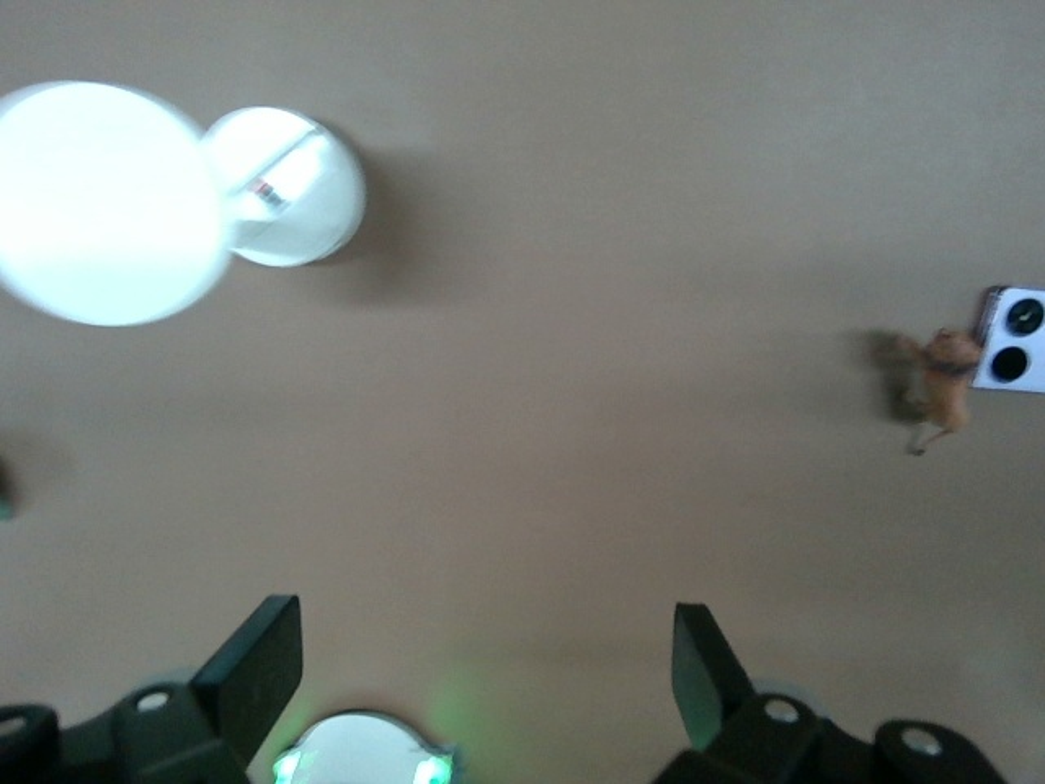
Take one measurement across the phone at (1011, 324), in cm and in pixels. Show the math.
True size ~ 8.5 cm
Edge pixels: (1008, 389), (1014, 286)
Size in the image = sqrt((1014 - 1008)**2 + (389 - 286)**2) = 103 px
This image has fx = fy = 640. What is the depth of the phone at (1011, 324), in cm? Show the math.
Distance from the camera = focal length * true size / size in the image = 640 * 8.5 / 103 = 52.8 cm
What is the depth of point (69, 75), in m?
0.50
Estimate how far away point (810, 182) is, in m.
0.50
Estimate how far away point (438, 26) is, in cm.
47.5
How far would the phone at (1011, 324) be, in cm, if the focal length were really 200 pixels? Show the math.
Distance from the camera = focal length * true size / size in the image = 200 * 8.5 / 103 = 16.5 cm
